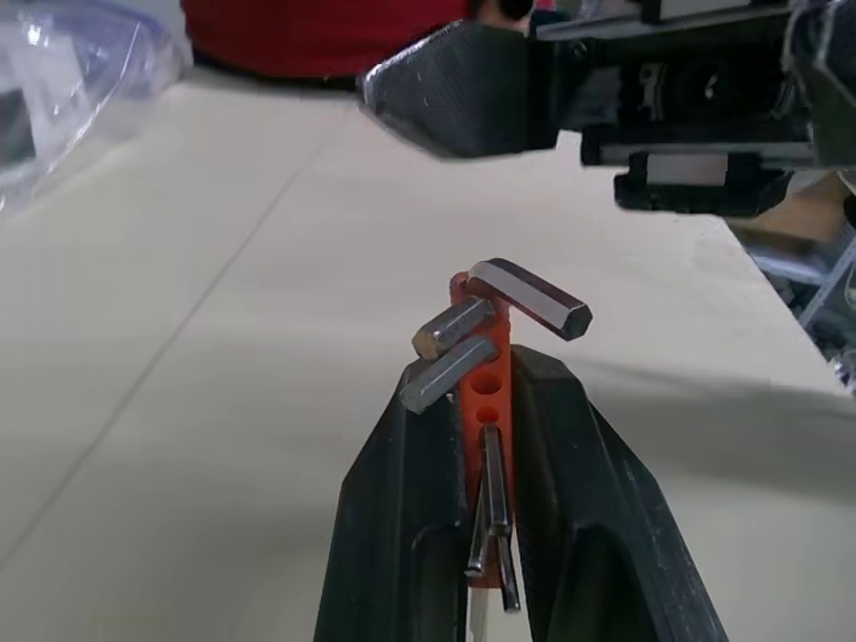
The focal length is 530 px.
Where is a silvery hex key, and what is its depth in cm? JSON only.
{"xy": [527, 294], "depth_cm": 7.8}
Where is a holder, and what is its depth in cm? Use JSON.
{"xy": [486, 387], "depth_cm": 8.0}
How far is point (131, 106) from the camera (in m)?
0.47
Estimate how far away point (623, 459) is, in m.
0.07
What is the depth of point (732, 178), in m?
0.11
